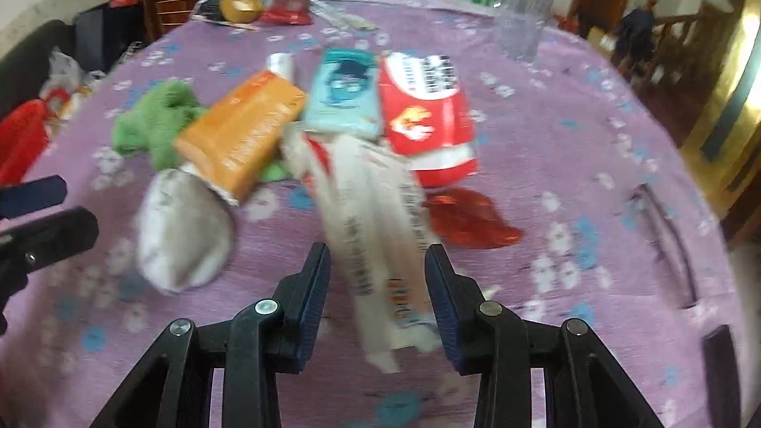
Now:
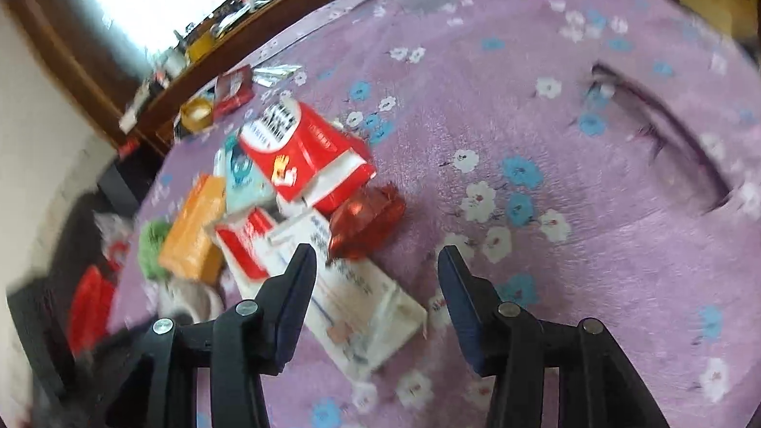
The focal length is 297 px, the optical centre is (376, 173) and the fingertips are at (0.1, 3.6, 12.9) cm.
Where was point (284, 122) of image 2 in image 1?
[445, 80]
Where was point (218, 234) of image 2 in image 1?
[308, 145]
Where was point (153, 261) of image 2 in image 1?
[162, 135]
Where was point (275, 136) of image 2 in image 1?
[426, 85]
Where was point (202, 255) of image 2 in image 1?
[245, 162]
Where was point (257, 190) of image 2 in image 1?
[359, 121]
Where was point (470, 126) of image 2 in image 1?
[554, 177]
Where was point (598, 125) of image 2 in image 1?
[631, 224]
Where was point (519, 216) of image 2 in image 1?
[586, 261]
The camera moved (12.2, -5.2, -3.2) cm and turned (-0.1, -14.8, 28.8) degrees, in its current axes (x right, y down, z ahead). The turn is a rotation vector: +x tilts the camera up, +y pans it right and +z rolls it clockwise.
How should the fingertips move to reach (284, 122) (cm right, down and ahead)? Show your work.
In image 1: (445, 80)
Lens distortion: small
With the camera's turn undone = (445, 80) rotated by (0.1, 14.8, -28.8) degrees = (469, 29)
Shift in x = 469 − 284 = 185 px
Pixels from centre = 469 − 376 = 93 px
Depth = (focal length × move right − pixels from centre × move ahead) / shift = (297 × 12.2 − 93 × (-3.2)) / 185 = (3623.4 − (-297.6)) / 185 = 3921 / 185 = 21.2 cm
Right of the camera ≈ -6.8 cm
Down from the camera ≈ -3.8 cm
From the fingertips = (right, down, depth) − fingertips = (-6.8, -3.8, 21.2) − (0.1, 3.6, 12.9) = (-6.9, -7.4, 8.3) cm
Is that point where the fingertips would close? no
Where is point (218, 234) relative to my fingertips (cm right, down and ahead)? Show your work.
In image 1: (308, 145)
Lens distortion: too large to triangulate
Estimated depth ≈ 19.9 cm
Right of the camera ≈ -11.9 cm
Down from the camera ≈ 4.6 cm
From the fingertips = (right, down, depth) − fingertips = (-11.9, 4.6, 19.9) − (0.1, 3.6, 12.9) = (-12.0, 1.0, 7.0) cm
Is that point where the fingertips would close? no
